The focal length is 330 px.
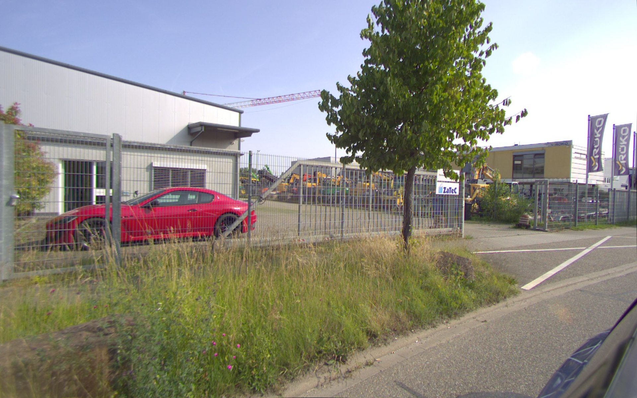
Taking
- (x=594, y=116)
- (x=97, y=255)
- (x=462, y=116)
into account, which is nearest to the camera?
(x=462, y=116)

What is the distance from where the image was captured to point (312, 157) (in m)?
7.47

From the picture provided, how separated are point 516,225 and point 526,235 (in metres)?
3.10

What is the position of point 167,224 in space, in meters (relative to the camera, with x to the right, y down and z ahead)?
(-3.49, 0.66, 7.83)

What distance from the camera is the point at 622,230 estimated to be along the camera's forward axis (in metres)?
15.6

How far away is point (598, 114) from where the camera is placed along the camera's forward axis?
59.4 feet

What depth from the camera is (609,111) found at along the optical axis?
17469 mm

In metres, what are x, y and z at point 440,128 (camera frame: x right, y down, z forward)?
(1.85, -0.94, 4.82)

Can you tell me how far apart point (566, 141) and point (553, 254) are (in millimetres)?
38576

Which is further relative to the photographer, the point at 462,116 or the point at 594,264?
the point at 594,264

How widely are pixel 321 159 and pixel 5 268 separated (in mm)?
5887

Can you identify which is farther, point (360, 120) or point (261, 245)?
point (261, 245)

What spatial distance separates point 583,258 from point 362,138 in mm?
7049

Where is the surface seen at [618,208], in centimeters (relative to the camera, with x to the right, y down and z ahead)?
(1711, 74, 1852)

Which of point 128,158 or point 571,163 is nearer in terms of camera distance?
point 128,158

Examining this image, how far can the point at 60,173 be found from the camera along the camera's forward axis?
9.81 meters

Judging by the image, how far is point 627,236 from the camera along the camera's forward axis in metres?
13.1

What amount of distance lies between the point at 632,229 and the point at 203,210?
19875 mm

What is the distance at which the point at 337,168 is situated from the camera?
8.30m

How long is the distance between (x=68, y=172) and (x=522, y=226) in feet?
73.5

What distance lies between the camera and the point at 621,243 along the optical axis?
11.2 meters

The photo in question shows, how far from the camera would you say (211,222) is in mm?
8411

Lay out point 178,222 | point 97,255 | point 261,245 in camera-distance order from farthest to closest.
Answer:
point 178,222, point 261,245, point 97,255
